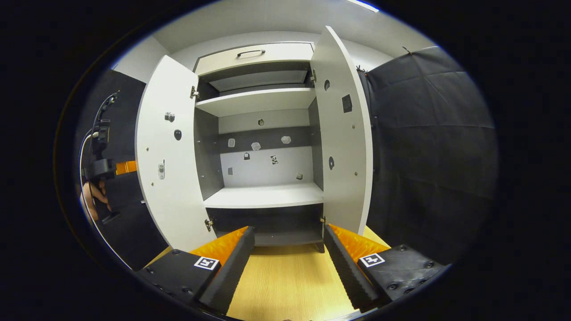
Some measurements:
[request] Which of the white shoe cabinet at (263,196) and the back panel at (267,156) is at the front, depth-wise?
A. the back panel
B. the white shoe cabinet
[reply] B.
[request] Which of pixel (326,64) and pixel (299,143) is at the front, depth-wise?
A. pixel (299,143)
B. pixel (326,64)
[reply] B.
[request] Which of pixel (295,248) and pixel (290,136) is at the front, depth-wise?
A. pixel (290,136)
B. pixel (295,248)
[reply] B.
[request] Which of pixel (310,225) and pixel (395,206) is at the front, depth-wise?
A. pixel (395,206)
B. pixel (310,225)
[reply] B.
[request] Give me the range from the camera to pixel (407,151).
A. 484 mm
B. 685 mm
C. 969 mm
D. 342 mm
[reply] B.
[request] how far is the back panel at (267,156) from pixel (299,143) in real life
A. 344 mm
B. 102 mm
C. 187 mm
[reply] C.
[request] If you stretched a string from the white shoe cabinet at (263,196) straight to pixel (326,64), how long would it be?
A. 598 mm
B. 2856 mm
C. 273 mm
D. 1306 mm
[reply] A.
